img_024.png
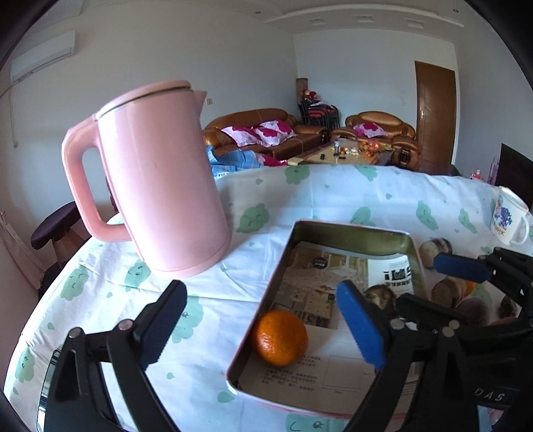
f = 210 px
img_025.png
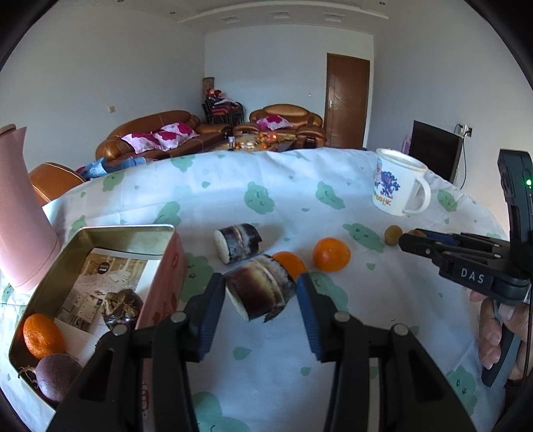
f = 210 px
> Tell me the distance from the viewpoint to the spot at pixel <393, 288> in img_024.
18.8 centimeters
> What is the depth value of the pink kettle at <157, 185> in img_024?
19.6 centimeters
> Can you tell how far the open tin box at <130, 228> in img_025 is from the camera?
18.9 centimeters
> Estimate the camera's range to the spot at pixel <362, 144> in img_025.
370.9 centimeters
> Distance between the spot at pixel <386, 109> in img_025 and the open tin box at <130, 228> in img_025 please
385.4 centimeters
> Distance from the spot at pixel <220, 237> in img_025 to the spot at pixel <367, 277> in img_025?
16.2 centimeters
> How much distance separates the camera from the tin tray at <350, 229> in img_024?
22.8 centimeters
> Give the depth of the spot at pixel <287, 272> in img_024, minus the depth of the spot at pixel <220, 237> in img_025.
3.1 centimeters
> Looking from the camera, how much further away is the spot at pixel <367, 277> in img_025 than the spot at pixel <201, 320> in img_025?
11.7 centimeters
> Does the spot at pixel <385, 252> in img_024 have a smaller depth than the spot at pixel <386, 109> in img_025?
Yes
